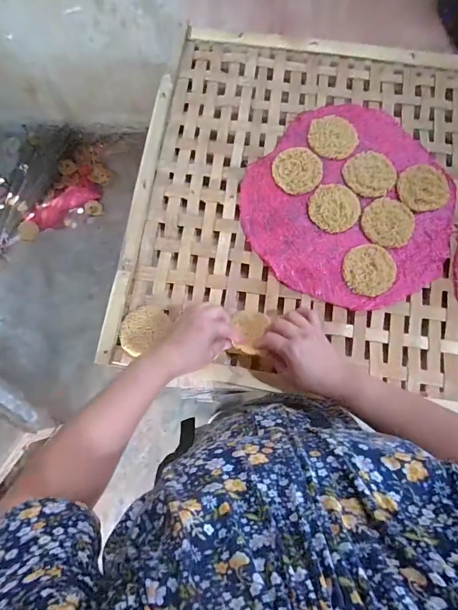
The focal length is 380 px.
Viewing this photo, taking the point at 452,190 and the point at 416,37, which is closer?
the point at 452,190

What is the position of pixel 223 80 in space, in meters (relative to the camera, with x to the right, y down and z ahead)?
(-0.010, -0.391, 0.663)

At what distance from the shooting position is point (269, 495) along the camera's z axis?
0.911 feet

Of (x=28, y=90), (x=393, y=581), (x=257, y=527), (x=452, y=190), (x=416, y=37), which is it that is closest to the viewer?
(x=393, y=581)

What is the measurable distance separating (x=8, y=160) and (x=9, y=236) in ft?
1.10

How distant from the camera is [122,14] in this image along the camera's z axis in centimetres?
104.1

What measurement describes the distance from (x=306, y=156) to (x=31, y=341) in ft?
3.66

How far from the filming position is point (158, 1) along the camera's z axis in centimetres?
99.5

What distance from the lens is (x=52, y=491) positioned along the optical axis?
1.113ft

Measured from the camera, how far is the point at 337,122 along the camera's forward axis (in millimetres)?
634

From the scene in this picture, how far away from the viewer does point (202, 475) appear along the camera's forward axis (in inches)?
12.01

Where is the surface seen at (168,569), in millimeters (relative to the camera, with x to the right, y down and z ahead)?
(-35, 151, 218)

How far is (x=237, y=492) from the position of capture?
281 mm

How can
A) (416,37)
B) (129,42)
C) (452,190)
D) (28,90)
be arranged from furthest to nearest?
(28,90) > (129,42) > (416,37) > (452,190)

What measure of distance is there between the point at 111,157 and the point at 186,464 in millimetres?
1410

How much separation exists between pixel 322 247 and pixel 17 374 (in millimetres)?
1138

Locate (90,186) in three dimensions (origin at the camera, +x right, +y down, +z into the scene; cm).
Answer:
(-51.7, -44.1, 142.2)

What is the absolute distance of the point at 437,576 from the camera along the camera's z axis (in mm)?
211

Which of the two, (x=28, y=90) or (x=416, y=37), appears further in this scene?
(x=28, y=90)

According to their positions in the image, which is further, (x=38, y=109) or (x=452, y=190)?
(x=38, y=109)

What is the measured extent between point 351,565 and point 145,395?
0.870 ft

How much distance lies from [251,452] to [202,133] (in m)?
0.53

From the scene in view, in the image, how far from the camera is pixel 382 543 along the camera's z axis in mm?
238
